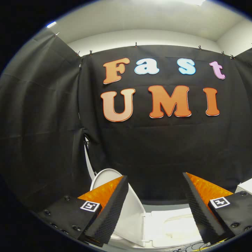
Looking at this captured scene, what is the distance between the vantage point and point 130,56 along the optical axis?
3.676 feet

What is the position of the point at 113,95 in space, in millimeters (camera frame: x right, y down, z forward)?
(-138, -343, 1112)

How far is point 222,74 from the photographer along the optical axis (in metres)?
0.89

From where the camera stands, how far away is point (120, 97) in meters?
1.10

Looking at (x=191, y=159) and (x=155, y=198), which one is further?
(x=155, y=198)

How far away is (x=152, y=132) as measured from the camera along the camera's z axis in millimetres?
1047

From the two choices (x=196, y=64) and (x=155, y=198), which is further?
(x=155, y=198)

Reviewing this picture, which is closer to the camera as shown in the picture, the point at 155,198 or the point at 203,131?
the point at 203,131

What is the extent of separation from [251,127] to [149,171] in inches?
54.84

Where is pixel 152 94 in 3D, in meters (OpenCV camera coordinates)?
(0.243, -0.350, 1.036)

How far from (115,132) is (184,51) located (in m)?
1.41

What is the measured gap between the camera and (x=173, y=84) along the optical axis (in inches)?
39.67

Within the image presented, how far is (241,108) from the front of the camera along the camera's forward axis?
803 millimetres

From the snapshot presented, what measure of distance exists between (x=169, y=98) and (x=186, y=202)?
4.926 feet

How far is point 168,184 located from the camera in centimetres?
105.1

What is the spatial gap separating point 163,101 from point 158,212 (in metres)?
1.06

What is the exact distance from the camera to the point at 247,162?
718mm

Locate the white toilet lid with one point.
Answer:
[131, 213]
